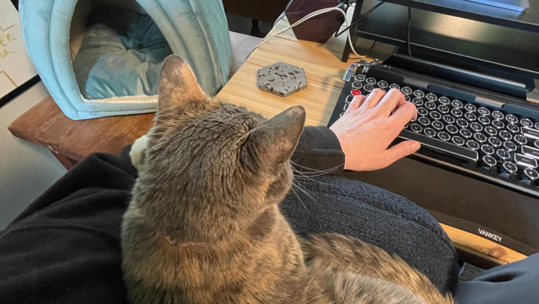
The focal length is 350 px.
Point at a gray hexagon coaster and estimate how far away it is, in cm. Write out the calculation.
Position in the image: (281, 79)
Endpoints: (256, 78), (306, 80)
Span in the image = sqrt((306 - 256)**2 + (80 - 78)**2) = 50 px
True span ~ 10.0 cm
Distance from the camera = focal length * true span / span in the image = 350 * 10.0 / 50 = 70.0 cm
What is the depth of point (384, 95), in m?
0.632
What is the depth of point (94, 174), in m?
0.548
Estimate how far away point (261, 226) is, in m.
0.470
